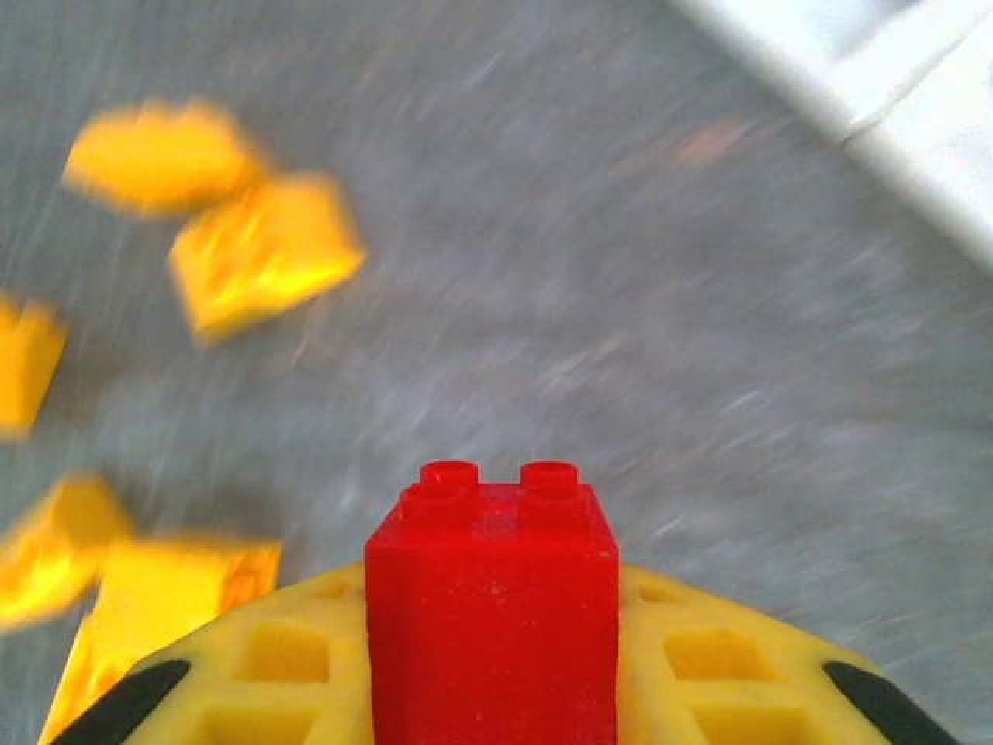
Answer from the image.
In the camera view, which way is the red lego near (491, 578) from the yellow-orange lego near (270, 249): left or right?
right
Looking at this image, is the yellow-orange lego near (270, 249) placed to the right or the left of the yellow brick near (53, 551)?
right
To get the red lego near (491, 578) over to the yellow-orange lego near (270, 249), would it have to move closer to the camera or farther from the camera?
farther
